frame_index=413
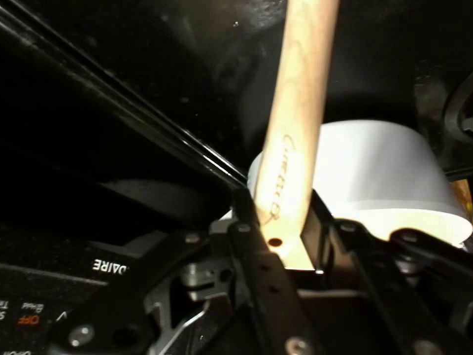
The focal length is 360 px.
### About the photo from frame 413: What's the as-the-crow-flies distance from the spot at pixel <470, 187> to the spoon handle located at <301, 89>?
Roughly 554 millimeters in a straight line.

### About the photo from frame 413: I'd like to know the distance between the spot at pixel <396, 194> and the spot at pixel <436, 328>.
Best guess: 275 millimeters.

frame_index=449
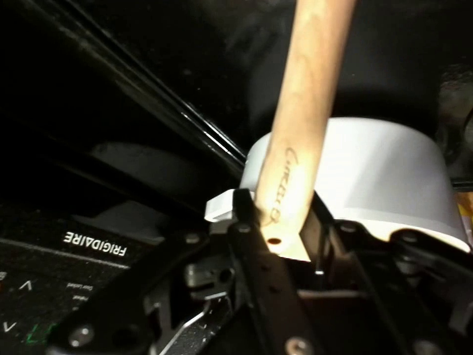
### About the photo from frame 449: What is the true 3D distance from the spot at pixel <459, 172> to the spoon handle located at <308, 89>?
About 430 millimeters, straight-line.

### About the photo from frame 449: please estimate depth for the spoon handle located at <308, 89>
142 millimeters or so.

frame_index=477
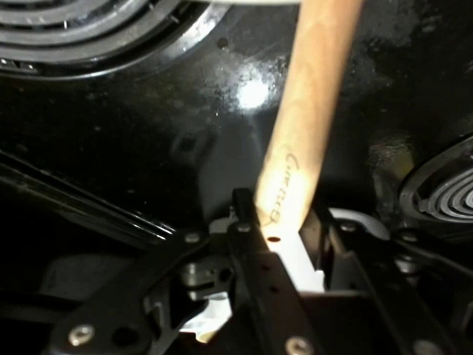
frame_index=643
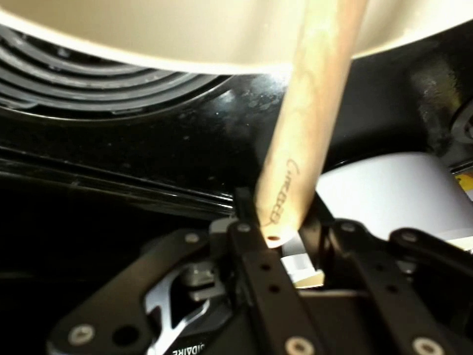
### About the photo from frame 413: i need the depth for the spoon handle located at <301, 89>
Roughly 145 millimeters.

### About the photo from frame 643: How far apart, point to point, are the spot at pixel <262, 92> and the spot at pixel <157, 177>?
Around 149 millimeters.

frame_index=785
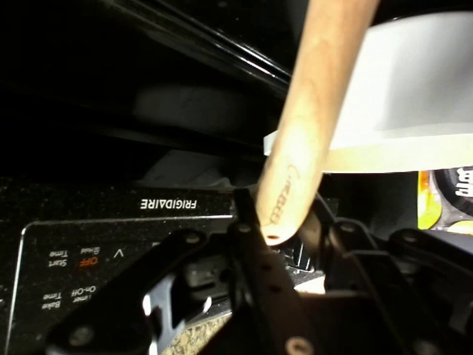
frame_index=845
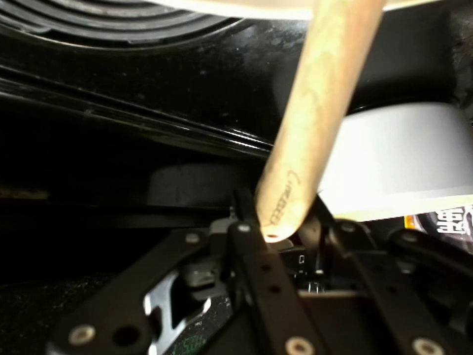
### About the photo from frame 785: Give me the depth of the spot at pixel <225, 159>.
The depth is 400 millimeters.

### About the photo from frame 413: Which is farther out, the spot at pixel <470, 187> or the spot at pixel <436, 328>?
Looks like the spot at pixel <470, 187>.

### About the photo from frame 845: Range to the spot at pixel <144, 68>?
I'd say 281 millimeters.

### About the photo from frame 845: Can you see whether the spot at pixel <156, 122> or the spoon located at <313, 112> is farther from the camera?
The spot at pixel <156, 122> is more distant.

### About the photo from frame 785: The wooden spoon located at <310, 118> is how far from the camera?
About 139 millimeters from the camera.

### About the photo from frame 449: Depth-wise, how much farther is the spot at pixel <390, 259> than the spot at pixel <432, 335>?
Roughly 31 millimeters farther from the camera.

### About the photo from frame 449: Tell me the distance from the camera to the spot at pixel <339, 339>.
83 millimeters or so.

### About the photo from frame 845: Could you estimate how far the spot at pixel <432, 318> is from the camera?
The spot at pixel <432, 318> sits about 79 millimeters away.

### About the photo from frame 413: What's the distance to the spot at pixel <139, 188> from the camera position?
The spot at pixel <139, 188> sits about 361 millimeters away.

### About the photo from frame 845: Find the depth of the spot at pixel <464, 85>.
Roughly 420 millimeters.

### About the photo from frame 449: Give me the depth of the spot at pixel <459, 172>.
Its depth is about 485 millimeters.

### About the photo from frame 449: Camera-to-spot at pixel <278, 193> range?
Its depth is about 150 millimeters.

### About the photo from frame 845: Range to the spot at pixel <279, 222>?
I'd say 155 millimeters.

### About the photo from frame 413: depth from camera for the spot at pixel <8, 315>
It's about 215 millimeters away.

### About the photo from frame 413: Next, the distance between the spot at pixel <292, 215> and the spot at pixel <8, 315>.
~189 millimeters

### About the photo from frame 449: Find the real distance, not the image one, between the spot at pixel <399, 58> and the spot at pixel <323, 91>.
It's about 194 millimeters.

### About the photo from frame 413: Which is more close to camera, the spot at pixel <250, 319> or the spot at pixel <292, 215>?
The spot at pixel <250, 319>, by the look of it.

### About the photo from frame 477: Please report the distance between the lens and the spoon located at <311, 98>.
Roughly 137 millimeters from the viewpoint.

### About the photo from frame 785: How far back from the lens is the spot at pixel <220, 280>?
It's roughly 122 millimeters from the lens.

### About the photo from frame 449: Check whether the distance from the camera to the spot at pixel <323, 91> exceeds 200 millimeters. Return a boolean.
false

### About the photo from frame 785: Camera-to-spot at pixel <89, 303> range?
Looks like 87 millimeters.

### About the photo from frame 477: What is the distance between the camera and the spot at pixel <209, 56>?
Roughly 209 millimeters.

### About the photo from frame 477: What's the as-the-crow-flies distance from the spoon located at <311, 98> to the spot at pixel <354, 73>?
112 millimeters

